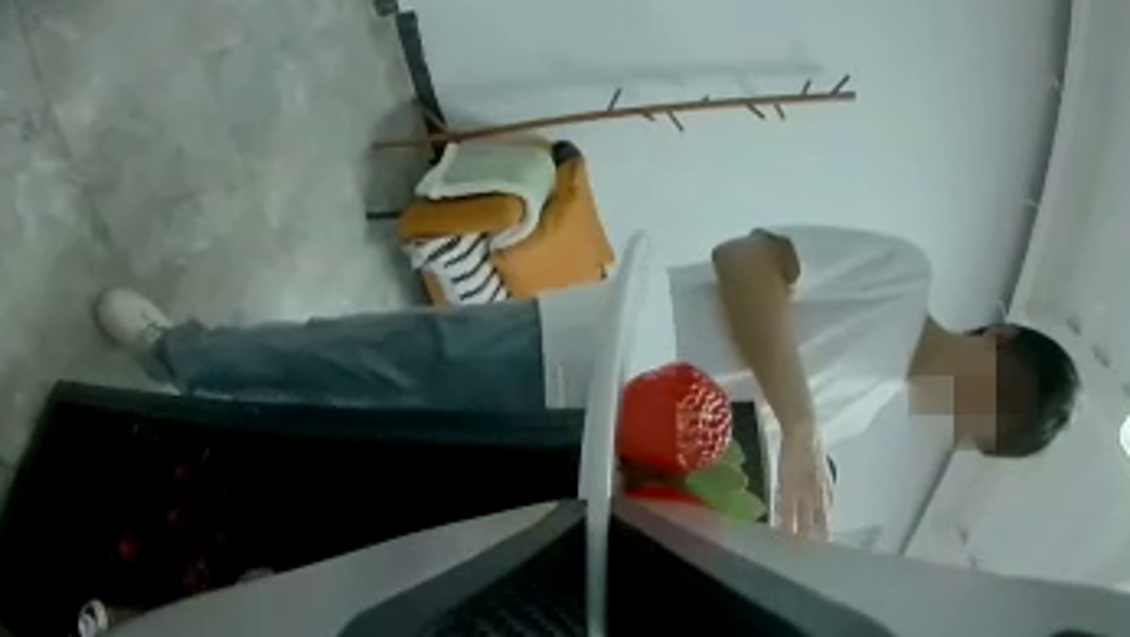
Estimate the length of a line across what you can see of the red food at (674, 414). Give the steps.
True span ≈ 3.0 cm
Edge pixels: (674, 364), (674, 475)
Apparent span = 475 - 364 = 111 px
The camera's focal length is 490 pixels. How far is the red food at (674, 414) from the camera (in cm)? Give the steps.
Distance from the camera = focal length · true span / apparent span = 490 · 3.0 / 111 = 13.2 cm
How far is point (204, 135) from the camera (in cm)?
90.8
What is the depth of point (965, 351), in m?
0.640
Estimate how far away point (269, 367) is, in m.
0.613
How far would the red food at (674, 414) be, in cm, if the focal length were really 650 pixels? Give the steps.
Distance from the camera = focal length · true span / apparent span = 650 · 3.0 / 111 = 17.6 cm
